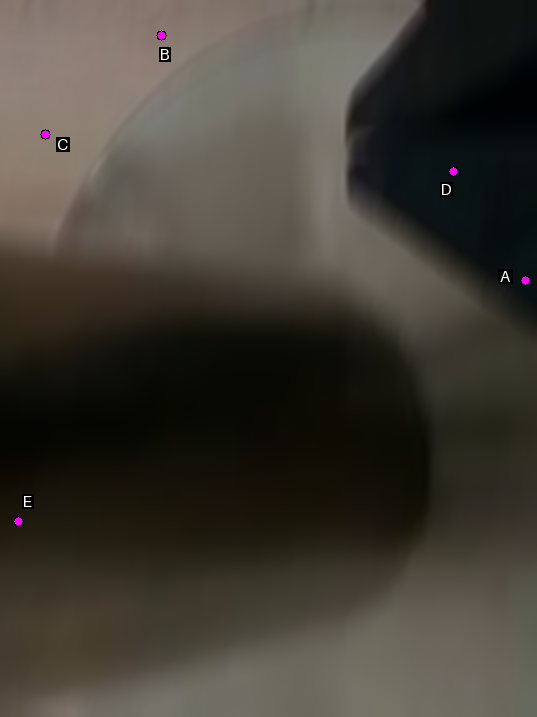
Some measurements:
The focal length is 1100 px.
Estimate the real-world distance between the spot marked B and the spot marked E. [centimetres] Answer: ~13.3 cm
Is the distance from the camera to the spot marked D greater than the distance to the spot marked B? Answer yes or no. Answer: No
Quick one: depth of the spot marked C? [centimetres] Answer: Roughly 22.3 cm.
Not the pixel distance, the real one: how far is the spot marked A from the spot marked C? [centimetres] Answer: It comes to 17.1 cm.
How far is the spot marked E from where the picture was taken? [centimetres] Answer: I'd estimate 9.2 cm.
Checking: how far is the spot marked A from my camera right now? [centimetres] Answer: Looks like 7.0 cm.
